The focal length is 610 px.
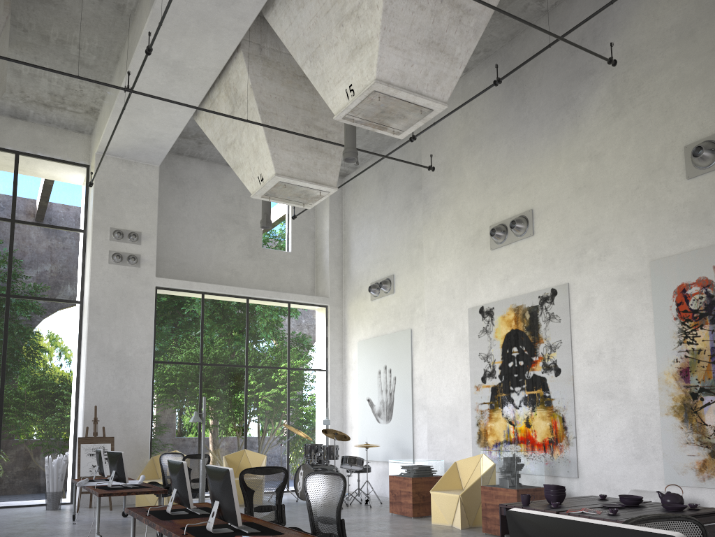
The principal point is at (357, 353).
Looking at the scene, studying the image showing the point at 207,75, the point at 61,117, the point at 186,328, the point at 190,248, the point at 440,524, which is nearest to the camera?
the point at 440,524

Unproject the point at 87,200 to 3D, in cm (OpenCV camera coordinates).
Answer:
(-632, -359, 1436)

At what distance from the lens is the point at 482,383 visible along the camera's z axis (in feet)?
36.7

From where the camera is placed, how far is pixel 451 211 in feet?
40.3

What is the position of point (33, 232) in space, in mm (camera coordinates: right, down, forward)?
(-16348, -6113, 30913)

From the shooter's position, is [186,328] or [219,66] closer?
[219,66]

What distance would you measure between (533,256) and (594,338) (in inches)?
74.3

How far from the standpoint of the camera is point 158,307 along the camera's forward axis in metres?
33.2

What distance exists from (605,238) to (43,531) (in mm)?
9892

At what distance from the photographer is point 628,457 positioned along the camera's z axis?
8.60 m

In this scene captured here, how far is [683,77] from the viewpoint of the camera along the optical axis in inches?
323

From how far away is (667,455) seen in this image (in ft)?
26.5

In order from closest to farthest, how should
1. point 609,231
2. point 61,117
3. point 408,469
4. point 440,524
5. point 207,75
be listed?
point 609,231 < point 440,524 < point 207,75 < point 61,117 < point 408,469

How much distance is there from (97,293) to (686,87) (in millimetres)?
11642

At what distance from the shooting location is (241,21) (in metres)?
9.42

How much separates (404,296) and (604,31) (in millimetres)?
6651

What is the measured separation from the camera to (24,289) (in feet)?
96.6

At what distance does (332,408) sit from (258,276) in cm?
405

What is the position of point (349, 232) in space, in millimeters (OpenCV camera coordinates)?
(-219, -3306, 16722)

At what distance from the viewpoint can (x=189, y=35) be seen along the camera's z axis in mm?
9744

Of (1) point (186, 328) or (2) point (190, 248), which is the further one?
(1) point (186, 328)

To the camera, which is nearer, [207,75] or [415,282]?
[207,75]

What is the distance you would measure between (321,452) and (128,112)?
7.95m
